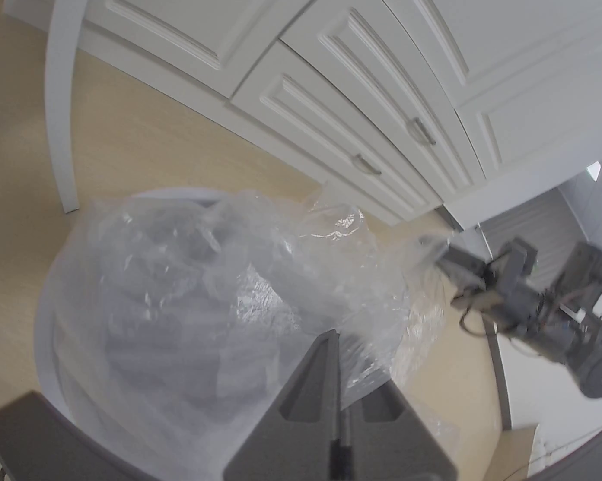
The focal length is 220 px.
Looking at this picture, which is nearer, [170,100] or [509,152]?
[170,100]

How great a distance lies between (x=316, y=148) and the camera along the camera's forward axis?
56.8 cm

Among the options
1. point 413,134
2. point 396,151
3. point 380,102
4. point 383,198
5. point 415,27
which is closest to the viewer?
point 415,27

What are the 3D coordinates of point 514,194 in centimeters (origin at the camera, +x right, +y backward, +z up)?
(194.2, -145.5, 39.2)

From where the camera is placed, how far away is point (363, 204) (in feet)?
2.604

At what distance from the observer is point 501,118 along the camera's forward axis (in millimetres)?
401

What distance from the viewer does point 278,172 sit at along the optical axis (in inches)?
23.57

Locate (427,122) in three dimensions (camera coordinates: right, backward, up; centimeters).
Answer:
(30.7, -45.0, 29.2)

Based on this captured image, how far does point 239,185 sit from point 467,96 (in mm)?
587

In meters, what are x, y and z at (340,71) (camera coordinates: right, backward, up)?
(0.069, -0.372, 0.338)

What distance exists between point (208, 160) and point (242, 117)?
13.7 cm

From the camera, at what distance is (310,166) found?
2.079 ft

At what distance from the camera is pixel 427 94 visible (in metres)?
0.385

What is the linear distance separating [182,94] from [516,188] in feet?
7.745

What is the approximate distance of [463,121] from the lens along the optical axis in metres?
0.436

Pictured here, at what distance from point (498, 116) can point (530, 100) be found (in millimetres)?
108

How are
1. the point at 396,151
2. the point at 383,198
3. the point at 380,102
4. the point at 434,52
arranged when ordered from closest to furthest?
the point at 434,52 < the point at 380,102 < the point at 396,151 < the point at 383,198

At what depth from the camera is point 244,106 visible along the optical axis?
0.459 meters

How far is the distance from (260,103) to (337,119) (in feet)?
0.602

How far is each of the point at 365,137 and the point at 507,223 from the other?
21.124 feet

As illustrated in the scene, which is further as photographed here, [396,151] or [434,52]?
[396,151]

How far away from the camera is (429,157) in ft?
1.819

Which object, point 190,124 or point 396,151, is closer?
point 190,124
